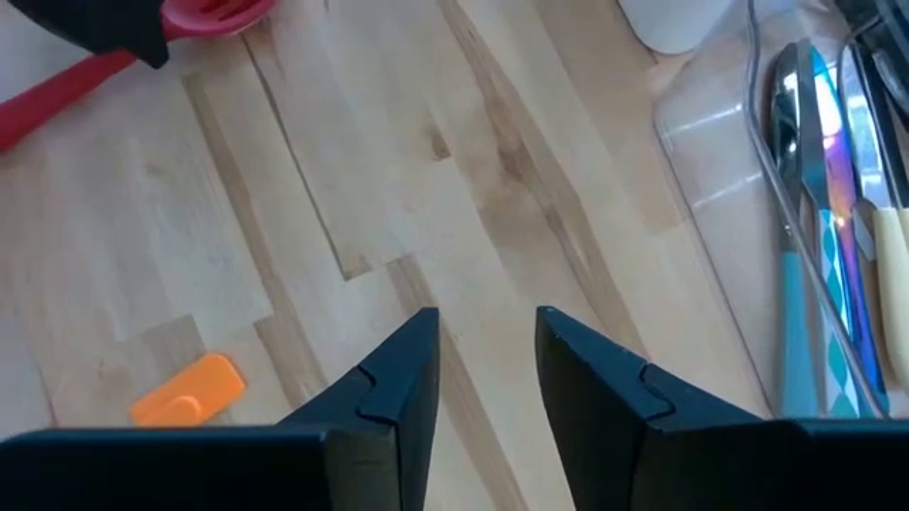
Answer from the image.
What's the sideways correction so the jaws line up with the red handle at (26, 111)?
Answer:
Left: 0.253 metres
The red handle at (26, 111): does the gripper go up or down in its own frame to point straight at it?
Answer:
Up
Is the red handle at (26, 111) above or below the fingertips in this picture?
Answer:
Above
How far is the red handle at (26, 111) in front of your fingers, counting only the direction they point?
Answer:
0.176 metres
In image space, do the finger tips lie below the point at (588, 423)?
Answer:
No
